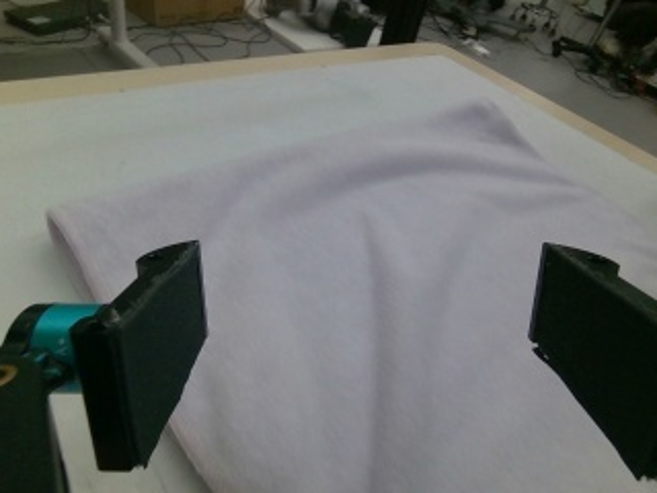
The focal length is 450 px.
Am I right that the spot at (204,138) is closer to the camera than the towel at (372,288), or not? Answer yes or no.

no

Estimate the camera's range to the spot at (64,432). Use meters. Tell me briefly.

From the viewpoint of this photo, the spot at (64,432) is 0.158 meters away.

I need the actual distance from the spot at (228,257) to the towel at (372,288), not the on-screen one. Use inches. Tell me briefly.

Straight-line distance, the spot at (228,257) to the towel at (372,288): 3.1 inches.

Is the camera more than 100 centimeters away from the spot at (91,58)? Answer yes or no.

yes

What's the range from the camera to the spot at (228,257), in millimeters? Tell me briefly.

From where the picture was taken, the spot at (228,257) is about 236 millimeters away.

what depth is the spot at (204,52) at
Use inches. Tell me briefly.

The spot at (204,52) appears at a camera distance of 77.3 inches.

